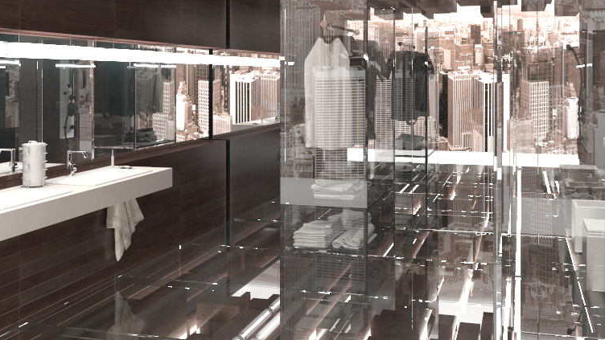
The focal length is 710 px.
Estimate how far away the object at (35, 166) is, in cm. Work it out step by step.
Edges: (33, 140), (33, 187)
Real span: about 27.1 cm
Apparent span = 187 - 140 = 47 px
Distance = focal length * real span / apparent span = 710 * 27.1 / 47 = 409.4 cm
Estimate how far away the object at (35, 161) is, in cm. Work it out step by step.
Edges: (33, 140), (33, 187)
Real span: about 27.2 cm
Apparent span = 187 - 140 = 47 px
Distance = focal length * real span / apparent span = 710 * 27.2 / 47 = 410.9 cm
